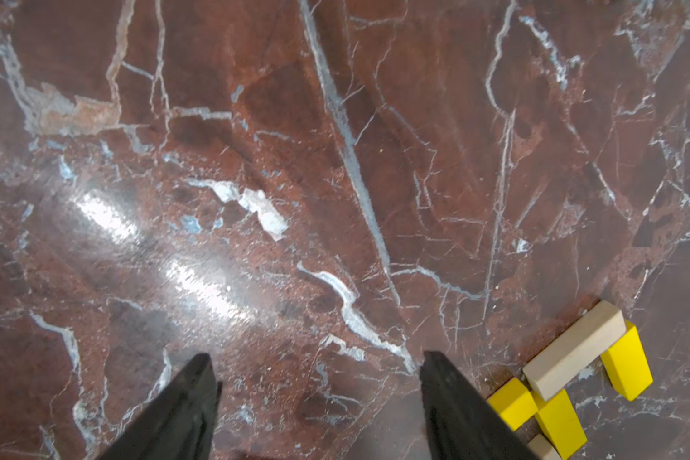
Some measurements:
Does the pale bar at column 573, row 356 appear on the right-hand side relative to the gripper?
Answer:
yes
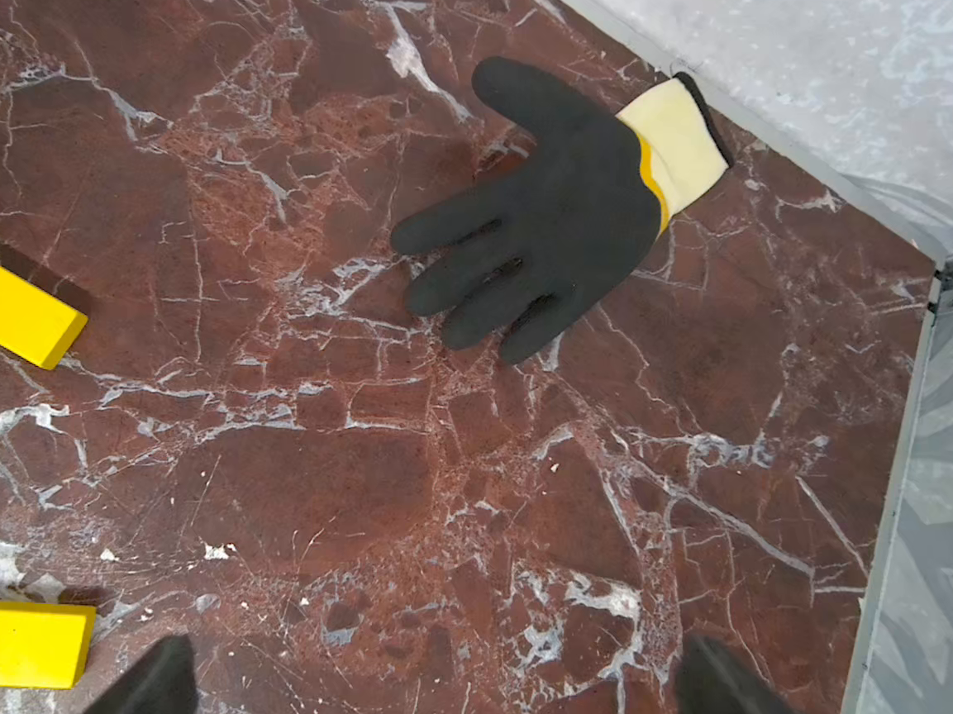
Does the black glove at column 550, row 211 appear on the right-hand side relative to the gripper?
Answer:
yes
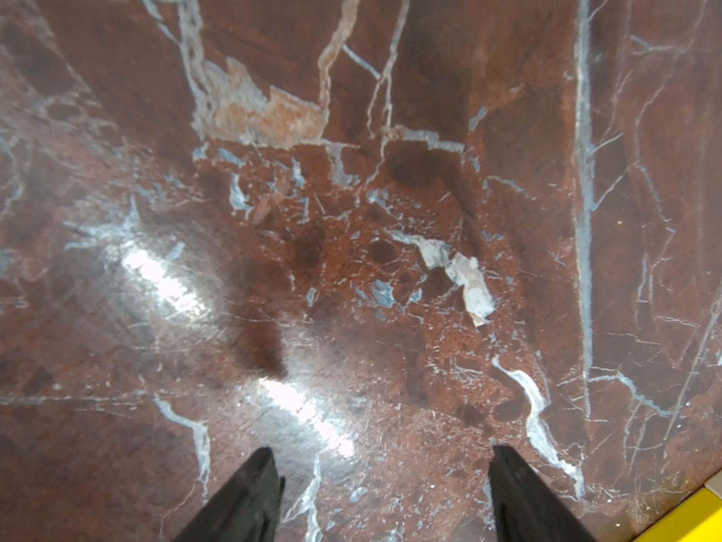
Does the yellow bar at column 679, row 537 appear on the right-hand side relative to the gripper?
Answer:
yes
